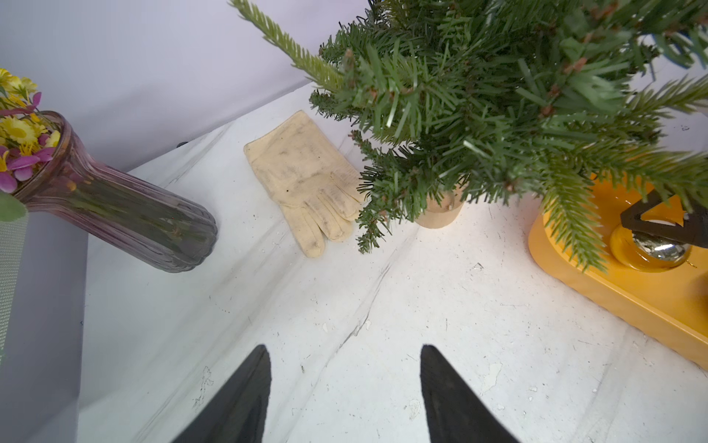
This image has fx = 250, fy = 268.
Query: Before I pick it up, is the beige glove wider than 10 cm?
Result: Yes
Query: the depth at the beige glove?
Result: Approx. 40.8 cm
